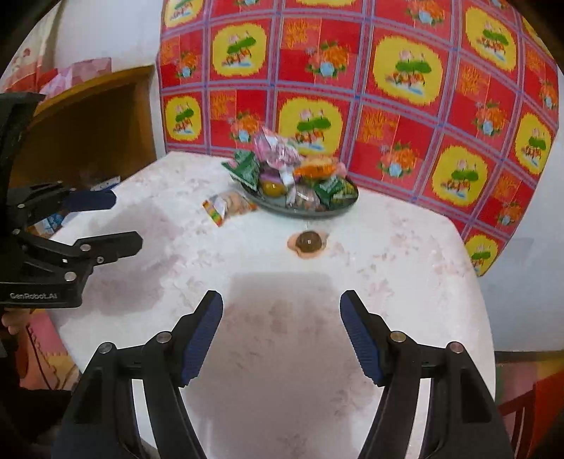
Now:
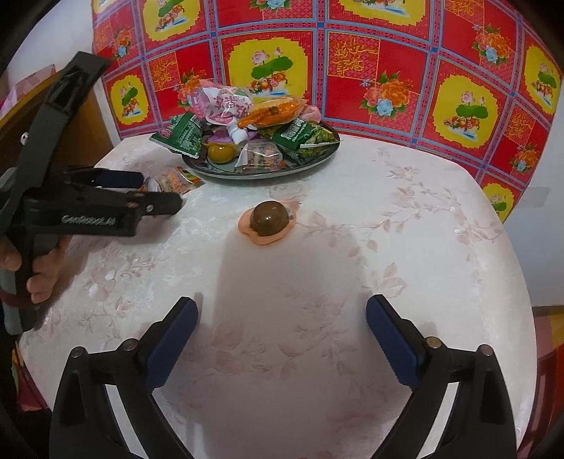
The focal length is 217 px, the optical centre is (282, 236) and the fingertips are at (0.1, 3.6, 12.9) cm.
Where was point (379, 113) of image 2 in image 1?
[390, 173]
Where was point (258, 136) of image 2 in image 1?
[301, 182]
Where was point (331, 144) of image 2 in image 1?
[353, 197]
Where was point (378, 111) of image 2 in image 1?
[389, 172]
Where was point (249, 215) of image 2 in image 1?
[296, 238]
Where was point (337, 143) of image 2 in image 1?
[357, 196]
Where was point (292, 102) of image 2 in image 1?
[332, 165]
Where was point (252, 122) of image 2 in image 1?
[303, 174]
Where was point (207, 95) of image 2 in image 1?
[269, 142]
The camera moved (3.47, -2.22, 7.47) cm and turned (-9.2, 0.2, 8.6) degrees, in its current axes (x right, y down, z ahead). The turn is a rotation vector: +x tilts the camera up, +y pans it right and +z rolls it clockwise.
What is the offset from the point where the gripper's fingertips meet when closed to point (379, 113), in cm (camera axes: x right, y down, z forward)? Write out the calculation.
In image 1: (390, 173)
Lens distortion: too large to triangulate
Estimated depth ≈ 24.1 cm
Right of the camera ≈ 13.3 cm
Down from the camera ≈ -17.0 cm
From the fingertips = (right, down, depth) − fingertips = (13.3, -17.0, 24.1) − (0.1, 3.6, 12.9) = (13.2, -20.6, 11.2) cm
Would the fingertips close on that exact spot? no
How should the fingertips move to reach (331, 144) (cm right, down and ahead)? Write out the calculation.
In image 1: (353, 197)
Lens distortion: small
Corrected for the turn = (353, 197) rotated by (9.2, -0.2, -8.6) degrees = (346, 149)
Parallax in x = 346 − 331 = 15 px
Pixels from centre = 346 − 282 = 64 px
Depth = (focal length × move right − pixels from centre × move ahead) / parallax = (217 × 3.47 − 64 × 7.47) / 15 = (752.99 − 478.08) / 15 = 274.91 / 15 = 18.3 cm
Right of the camera ≈ 4.5 cm
Down from the camera ≈ -8.5 cm
From the fingertips = (right, down, depth) − fingertips = (4.5, -8.5, 18.3) − (0.1, 3.6, 12.9) = (4.4, -12.1, 5.4) cm
Would the fingertips close on that exact spot? no
